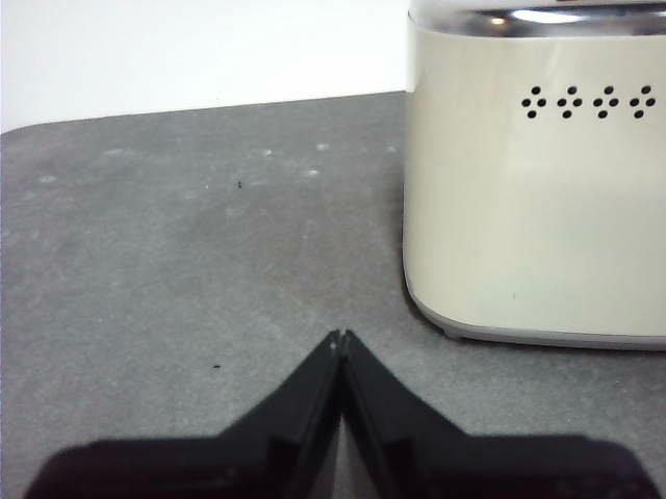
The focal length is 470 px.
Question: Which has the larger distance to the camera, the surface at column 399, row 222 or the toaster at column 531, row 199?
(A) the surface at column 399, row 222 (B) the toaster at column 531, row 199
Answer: (A)

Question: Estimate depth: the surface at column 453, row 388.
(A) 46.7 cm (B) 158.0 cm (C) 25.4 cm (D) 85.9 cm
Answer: (C)

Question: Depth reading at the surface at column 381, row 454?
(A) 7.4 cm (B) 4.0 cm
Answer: (A)

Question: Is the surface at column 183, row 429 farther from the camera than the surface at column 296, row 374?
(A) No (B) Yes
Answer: (B)

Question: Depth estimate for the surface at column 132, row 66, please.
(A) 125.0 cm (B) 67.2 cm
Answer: (B)

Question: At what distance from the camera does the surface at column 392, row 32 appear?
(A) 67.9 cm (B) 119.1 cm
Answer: (A)

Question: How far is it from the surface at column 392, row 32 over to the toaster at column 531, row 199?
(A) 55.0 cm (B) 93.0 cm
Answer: (A)

